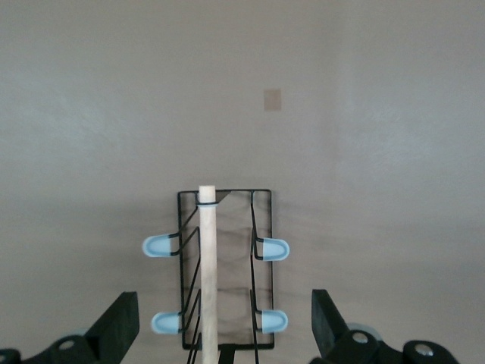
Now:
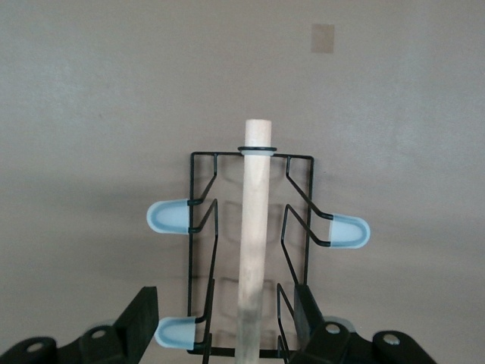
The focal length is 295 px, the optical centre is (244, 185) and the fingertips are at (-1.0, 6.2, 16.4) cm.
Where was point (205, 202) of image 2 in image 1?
[189, 229]
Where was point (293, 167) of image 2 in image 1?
[257, 198]
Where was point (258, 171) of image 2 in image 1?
[207, 217]
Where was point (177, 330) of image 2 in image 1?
[167, 321]
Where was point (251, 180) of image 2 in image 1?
[204, 221]
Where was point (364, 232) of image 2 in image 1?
[285, 249]
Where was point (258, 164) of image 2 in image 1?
[207, 213]
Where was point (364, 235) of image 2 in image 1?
[285, 251]
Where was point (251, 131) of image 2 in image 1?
[202, 193]
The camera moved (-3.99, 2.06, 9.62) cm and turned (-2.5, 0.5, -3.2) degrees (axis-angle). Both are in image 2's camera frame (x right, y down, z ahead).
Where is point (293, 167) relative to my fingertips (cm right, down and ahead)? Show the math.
In image 1: (257, 198)
Lens distortion: small
Corrected for the turn = (257, 198) rotated by (2.5, -0.5, 3.2) degrees = (254, 186)
Shift in x = 254 − 293 = -39 px
Pixels from centre = 254 − 244 = 10 px
Depth = (focal length × move right − pixels from centre × move ahead) / shift = (295 × (-3.99) − 10 × 9.62) / (-39) = (-1177.05 − 96.2) / (-39) = -1273.25 / (-39) = 32.6 cm
Right of the camera = (x − centre x) × depth / focal length = (293 − 244) × 32.6 / 295 = 5.4 cm
Down from the camera = (y − centre y) × depth / focal length = (167 − 185) × 32.6 / 295 = -2.0 cm
From the fingertips = (right, down, depth) − fingertips = (5.4, -2.0, 32.6) − (-1.0, 6.2, 16.4) = (6.4, -8.2, 16.2) cm
Is that point where the fingertips would close? no
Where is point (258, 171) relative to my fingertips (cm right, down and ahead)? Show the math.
In image 1: (207, 217)
Lens distortion: small
Corrected for the turn = (207, 217) rotated by (2.5, -0.5, 3.2) degrees = (203, 202)
Shift in x = 203 − 258 = -55 px
Pixels from centre = 203 − 244 = -41 px
Depth = (focal length × move right − pixels from centre × move ahead) / shift = (295 × (-3.99) − (-41) × 9.62) / (-55) = (-1177.05 − (-394.42)) / (-55) = -782.63 / (-55) = 14.2 cm
Right of the camera = (x − centre x) × depth / focal length = (258 − 244) × 14.2 / 295 = 0.7 cm
Down from the camera = (y − centre y) × depth / focal length = (171 − 185) × 14.2 / 295 = -0.7 cm
From the fingertips = (right, down, depth) − fingertips = (0.7, -0.7, 14.2) − (-1.0, 6.2, 16.4) = (1.7, -6.9, -2.2) cm
Is that point where the fingertips would close? no
